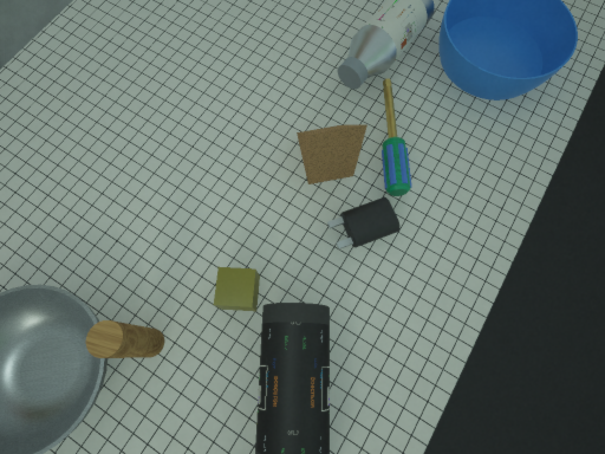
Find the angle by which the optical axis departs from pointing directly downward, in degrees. 18
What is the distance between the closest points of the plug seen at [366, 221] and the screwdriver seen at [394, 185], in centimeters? 0.8
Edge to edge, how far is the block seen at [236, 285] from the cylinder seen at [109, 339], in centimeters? 5.6
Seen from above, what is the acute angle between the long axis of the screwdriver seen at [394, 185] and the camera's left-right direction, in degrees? 89
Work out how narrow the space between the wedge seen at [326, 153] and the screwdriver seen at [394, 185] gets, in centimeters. 2.9
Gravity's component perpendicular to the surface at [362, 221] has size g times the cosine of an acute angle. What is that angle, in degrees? 0
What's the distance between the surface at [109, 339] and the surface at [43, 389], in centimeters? 12.7
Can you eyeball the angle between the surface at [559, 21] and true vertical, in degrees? 7
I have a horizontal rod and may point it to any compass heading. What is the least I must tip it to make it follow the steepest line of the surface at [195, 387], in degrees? 0
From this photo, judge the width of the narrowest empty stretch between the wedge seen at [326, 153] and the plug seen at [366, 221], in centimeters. 3.6
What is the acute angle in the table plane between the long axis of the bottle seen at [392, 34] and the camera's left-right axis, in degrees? 52
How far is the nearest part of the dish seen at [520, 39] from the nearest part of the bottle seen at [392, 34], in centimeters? 1.2
